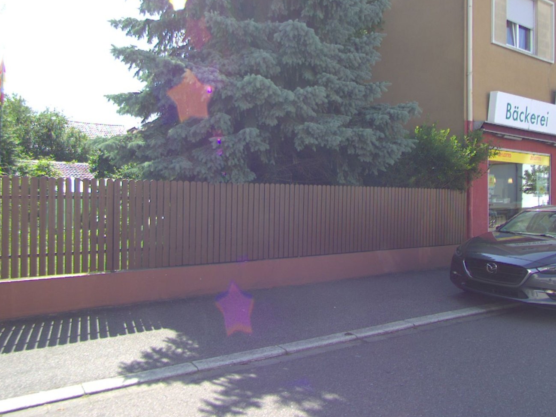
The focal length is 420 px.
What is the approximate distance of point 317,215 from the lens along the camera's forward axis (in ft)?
25.3

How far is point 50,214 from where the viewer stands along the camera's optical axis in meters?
4.99

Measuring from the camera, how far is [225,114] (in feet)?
19.4

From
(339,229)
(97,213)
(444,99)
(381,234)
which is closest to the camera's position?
(97,213)

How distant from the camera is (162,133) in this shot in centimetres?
659

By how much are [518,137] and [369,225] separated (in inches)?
237

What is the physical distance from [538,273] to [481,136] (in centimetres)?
573

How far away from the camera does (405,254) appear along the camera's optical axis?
9.16 metres

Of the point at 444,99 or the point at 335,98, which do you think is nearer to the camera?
the point at 335,98

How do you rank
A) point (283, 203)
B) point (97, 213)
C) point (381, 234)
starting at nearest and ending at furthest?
1. point (97, 213)
2. point (283, 203)
3. point (381, 234)

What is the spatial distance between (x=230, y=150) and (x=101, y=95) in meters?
3.18

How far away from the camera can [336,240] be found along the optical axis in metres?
8.02

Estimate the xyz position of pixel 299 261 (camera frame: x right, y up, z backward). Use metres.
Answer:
(0.35, -0.88, -7.45)

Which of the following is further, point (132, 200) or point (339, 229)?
point (339, 229)

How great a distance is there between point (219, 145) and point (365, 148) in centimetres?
248

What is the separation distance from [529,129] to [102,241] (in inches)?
446

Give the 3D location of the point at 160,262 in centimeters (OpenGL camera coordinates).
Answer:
(-168, -74, -590)

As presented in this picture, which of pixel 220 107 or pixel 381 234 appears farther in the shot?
pixel 381 234

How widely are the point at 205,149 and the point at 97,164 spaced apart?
51.8ft

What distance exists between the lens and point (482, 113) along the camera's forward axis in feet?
35.8

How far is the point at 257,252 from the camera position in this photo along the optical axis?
700 cm

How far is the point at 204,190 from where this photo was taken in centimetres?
636

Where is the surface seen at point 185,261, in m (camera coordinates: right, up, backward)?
(-1.38, -0.77, -6.23)
